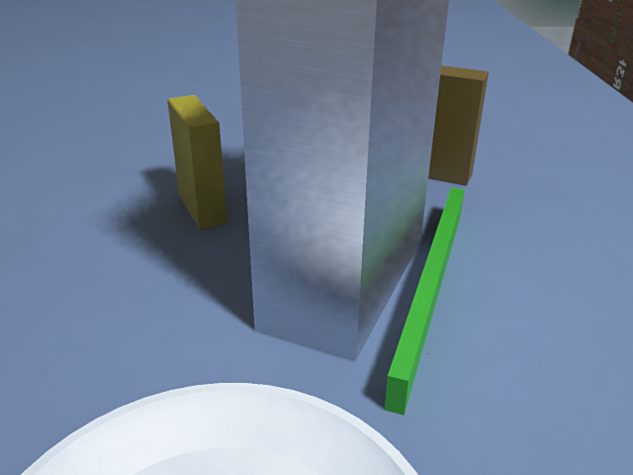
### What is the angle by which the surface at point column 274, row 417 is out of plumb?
51°.

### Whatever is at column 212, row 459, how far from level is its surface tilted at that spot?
0°.

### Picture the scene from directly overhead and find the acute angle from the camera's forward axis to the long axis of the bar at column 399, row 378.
18°.

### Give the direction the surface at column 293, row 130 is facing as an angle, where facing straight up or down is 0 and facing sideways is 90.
90°.

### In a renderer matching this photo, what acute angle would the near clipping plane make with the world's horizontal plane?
58°.

